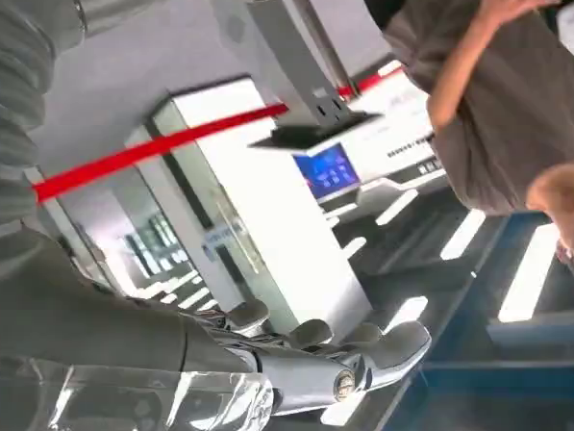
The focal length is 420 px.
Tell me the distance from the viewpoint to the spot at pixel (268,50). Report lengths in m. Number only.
1.50
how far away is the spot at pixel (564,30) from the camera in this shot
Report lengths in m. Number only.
1.68
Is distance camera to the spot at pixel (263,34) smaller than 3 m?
yes
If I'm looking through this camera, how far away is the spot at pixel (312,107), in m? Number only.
1.50
